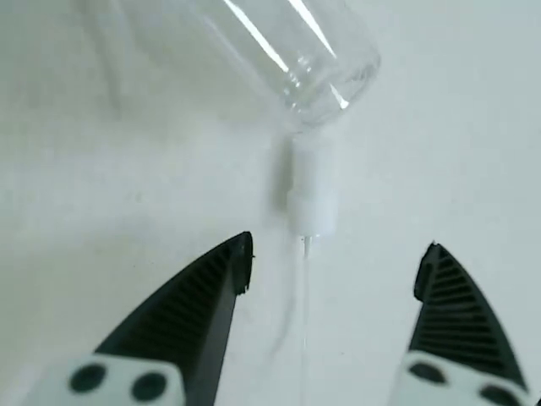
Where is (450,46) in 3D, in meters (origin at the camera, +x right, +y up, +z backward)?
(0.077, 0.070, -0.172)

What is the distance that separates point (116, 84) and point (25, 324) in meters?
0.11

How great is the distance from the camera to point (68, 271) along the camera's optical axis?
0.527 feet

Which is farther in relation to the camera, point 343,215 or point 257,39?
point 343,215

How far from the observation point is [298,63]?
0.15 metres

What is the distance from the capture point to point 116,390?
2.73 inches

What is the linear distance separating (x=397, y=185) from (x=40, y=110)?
156 mm

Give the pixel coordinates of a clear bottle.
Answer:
[279,50]

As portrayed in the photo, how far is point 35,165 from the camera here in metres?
0.14

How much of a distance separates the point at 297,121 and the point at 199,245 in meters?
0.07

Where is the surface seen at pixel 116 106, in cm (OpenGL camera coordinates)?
(-6.0, 3.6, -14.3)

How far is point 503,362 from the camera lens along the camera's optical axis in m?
0.08

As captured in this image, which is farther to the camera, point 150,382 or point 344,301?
point 344,301

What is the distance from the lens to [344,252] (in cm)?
19.6

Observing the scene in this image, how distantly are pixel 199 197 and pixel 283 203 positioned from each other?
0.126ft

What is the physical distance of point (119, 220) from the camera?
159 mm

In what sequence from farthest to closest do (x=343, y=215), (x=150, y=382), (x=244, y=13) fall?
(x=343, y=215)
(x=244, y=13)
(x=150, y=382)

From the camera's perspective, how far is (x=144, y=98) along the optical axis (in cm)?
14.5
